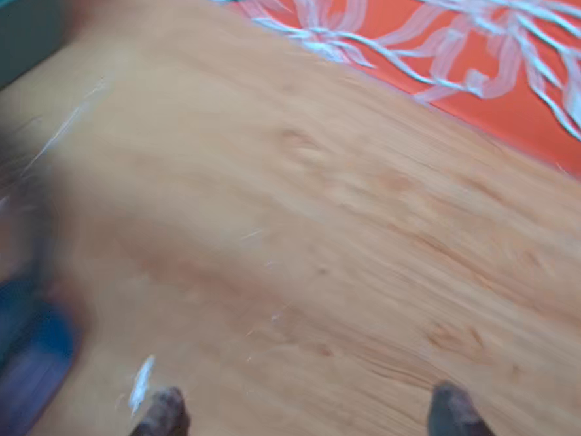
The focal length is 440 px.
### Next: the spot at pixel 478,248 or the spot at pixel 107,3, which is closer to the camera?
the spot at pixel 478,248

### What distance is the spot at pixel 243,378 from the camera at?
about 33.4 centimeters

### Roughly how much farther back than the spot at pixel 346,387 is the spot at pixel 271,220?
about 6.2 centimeters

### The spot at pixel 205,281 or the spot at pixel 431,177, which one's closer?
the spot at pixel 205,281

